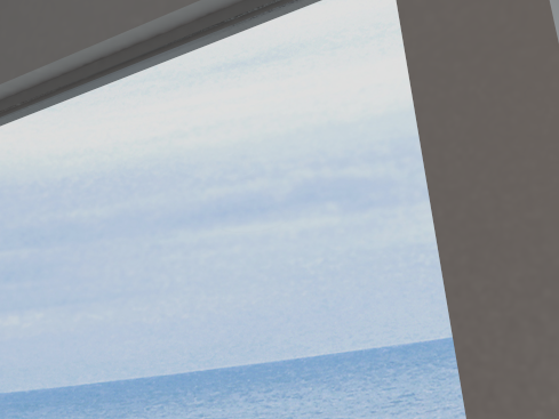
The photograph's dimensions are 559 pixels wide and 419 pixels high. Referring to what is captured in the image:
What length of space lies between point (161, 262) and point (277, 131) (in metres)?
0.61

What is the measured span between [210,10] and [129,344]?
1.23 meters

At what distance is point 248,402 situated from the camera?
129 inches

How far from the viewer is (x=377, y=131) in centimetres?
328

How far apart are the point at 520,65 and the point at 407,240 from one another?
0.65m

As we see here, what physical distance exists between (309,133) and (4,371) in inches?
58.8

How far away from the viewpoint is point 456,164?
2.78m

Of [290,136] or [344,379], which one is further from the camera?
[290,136]

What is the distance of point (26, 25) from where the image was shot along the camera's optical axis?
3.98 metres

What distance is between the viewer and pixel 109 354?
3.57 metres

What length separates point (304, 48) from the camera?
137 inches

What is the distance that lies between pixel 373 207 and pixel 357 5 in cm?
70

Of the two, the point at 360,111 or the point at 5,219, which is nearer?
the point at 360,111

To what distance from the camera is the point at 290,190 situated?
3382 millimetres

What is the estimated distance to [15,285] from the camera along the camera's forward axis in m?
3.85

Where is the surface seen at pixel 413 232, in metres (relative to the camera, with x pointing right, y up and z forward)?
(0.40, -0.07, 3.15)

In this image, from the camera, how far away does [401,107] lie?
10.7 feet

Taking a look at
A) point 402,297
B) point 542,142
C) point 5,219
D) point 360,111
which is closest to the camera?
point 542,142

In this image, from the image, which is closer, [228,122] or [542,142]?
[542,142]

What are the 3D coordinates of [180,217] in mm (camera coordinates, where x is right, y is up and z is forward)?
(-351, -28, 3565)

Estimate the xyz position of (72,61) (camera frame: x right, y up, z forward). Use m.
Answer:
(-0.80, 0.57, 3.87)

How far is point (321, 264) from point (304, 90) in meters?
0.60

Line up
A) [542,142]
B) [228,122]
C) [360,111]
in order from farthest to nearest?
[228,122] → [360,111] → [542,142]
